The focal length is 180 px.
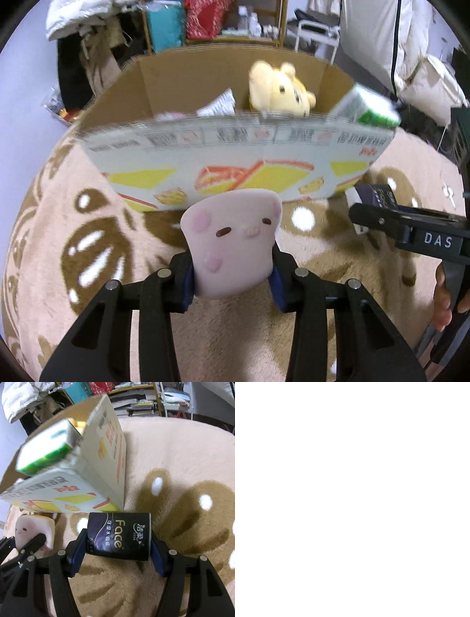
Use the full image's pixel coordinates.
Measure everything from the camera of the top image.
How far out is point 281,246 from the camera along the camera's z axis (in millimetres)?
160

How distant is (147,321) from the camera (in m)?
0.05

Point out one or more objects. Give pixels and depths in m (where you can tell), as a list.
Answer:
- beige rug [88, 293]
- pink squishy toy [231, 243]: 0.084 m
- cardboard box [235, 158]: 0.113 m
- yellow plush bear [279, 88]: 0.163 m

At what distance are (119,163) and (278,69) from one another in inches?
7.94

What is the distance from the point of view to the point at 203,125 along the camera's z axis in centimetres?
8.6

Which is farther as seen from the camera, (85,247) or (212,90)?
(212,90)

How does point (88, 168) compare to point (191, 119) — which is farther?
point (88, 168)

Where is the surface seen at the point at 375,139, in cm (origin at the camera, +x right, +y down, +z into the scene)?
(11.0, -4.0, 10.3)

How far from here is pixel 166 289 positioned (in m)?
0.07

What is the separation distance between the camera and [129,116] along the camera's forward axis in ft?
0.50

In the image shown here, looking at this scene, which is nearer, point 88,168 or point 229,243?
point 229,243

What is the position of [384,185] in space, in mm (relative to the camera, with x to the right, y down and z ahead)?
(165, -7, 146)

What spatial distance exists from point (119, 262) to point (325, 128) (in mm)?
204

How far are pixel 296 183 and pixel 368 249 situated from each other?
0.12 metres

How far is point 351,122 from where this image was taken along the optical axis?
89mm

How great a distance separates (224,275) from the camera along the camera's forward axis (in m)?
0.08

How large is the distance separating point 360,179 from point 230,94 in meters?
0.20

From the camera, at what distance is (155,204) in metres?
0.16
